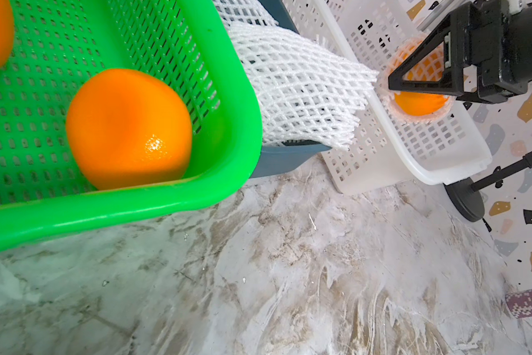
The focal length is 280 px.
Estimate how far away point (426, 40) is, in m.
0.265
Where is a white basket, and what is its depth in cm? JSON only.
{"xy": [362, 25], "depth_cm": 46.1}
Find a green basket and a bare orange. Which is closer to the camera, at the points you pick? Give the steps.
Green basket: at (134, 16), depth ≈ 22.3 cm
Bare orange: at (129, 122), depth ≈ 15.3 cm
Comparison: 15.3 < 22.3
Closer to the camera: bare orange
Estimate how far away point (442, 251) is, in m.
0.431
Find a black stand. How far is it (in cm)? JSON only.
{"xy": [462, 190], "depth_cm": 53.0}
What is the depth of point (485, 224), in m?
0.610
